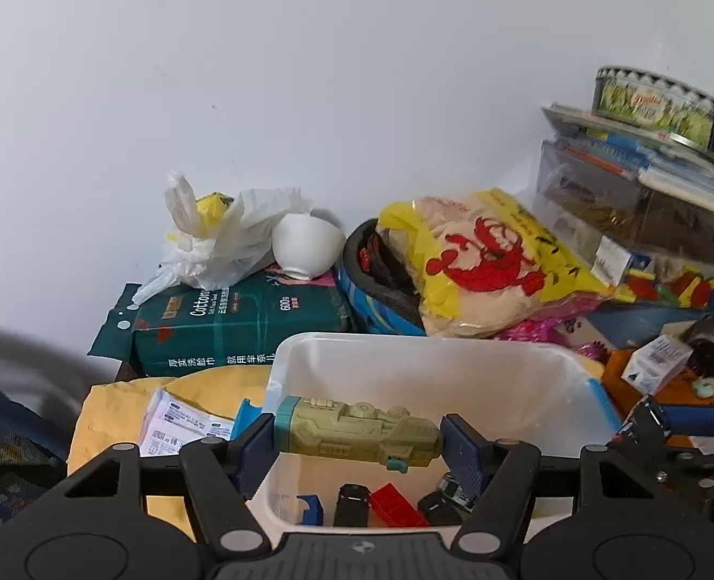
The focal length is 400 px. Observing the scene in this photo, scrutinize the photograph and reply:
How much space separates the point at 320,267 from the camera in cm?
53.0

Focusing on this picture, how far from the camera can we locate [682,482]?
0.108 meters

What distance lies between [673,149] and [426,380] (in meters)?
0.387

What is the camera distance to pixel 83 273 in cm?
57.1

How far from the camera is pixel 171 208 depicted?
0.329 meters

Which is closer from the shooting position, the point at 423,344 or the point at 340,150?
the point at 423,344

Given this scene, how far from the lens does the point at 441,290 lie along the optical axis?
41.7 cm

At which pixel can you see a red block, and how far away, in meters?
[395,503], 0.327 meters

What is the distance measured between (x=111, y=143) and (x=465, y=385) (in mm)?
574

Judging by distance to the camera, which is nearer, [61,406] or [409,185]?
[409,185]

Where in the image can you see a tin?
(672,104)

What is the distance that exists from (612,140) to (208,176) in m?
0.564

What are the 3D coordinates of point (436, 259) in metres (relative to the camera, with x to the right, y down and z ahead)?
(0.087, -0.035, 0.434)

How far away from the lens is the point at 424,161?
0.599 metres

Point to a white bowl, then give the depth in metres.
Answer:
(306, 241), 0.503 metres

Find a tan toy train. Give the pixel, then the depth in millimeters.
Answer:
(355,431), 134 millimeters

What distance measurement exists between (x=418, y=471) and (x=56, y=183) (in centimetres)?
65.7

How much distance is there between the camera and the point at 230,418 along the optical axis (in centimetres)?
38.6

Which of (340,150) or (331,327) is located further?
(340,150)

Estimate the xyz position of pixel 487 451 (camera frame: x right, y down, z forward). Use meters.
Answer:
(0.036, 0.044, 0.099)

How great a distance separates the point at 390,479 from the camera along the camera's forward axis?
1.202 ft

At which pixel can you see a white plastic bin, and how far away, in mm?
(467, 347), 341 mm

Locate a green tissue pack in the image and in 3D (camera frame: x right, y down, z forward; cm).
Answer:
[241,320], at (-13.3, 3.5, 45.1)
